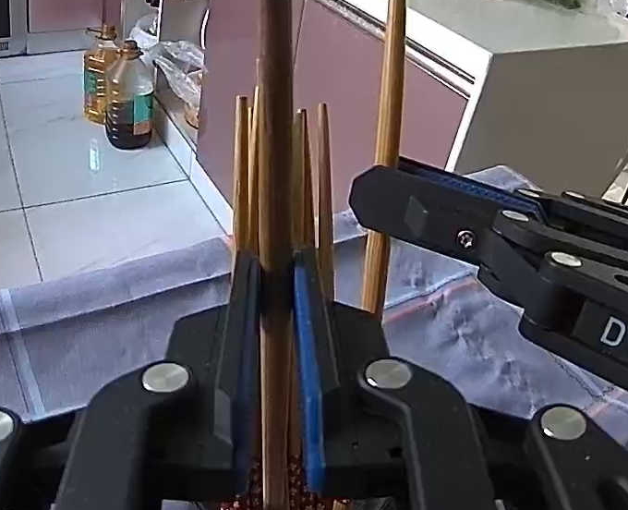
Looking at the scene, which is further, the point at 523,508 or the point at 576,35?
the point at 576,35

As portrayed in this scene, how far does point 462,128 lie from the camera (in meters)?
0.718

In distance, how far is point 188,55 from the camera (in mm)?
1547

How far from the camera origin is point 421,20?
0.709 meters

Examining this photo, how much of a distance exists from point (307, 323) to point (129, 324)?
246 mm

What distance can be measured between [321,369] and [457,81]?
0.685 meters

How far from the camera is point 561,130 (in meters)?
0.885

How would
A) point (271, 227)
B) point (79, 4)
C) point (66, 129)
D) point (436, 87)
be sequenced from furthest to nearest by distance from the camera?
1. point (79, 4)
2. point (66, 129)
3. point (436, 87)
4. point (271, 227)

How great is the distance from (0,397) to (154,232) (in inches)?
46.96

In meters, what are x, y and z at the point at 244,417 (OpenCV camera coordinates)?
(-0.009, 0.023, 0.078)

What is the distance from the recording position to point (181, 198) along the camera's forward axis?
61.52 inches

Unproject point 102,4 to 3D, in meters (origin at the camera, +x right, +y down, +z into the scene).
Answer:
(-0.874, -1.007, 2.059)

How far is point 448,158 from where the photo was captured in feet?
2.468

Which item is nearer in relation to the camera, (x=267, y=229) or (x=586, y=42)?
(x=267, y=229)

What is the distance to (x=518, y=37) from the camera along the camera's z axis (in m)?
0.722

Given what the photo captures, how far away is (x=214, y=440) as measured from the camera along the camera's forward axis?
0.242ft

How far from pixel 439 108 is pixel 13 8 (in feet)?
6.267
